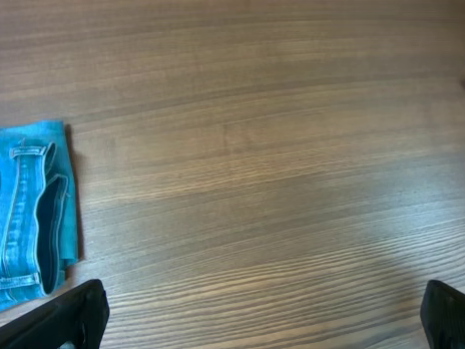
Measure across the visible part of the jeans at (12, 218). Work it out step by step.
Physical size ≈ 22.5 cm
Edges: (12, 127), (12, 305)
Size in the image = 305 - 127 = 178 px
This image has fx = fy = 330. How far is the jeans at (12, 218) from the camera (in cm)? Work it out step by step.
Depth = focal length * physical size / size in the image = 330 * 22.5 / 178 = 41.7 cm
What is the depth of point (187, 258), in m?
0.453
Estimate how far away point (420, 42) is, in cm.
62.7
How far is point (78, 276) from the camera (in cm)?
42.3
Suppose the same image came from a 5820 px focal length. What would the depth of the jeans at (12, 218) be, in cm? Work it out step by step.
Depth = focal length * physical size / size in the image = 5820 * 22.5 / 178 = 735.7 cm
